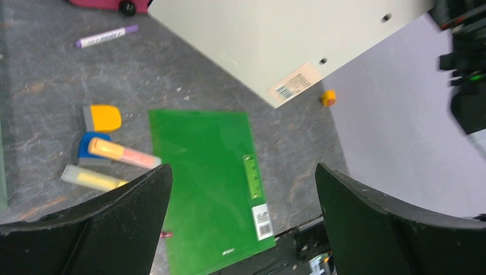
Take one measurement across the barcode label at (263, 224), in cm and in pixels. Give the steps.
True size ≈ 7.0 cm
Edges: (259, 206), (266, 238)
Apparent size = √((266 - 259)² + (238 - 206)²) = 33 px
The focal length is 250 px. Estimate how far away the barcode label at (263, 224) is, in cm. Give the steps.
Distance from the camera = focal length × true size / apparent size = 250 × 7.0 / 33 = 53.0 cm
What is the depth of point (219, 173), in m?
0.52
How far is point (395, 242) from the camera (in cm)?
7.0
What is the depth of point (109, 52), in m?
0.44
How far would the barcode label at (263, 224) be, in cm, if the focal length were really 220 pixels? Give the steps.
Distance from the camera = focal length × true size / apparent size = 220 × 7.0 / 33 = 46.7 cm
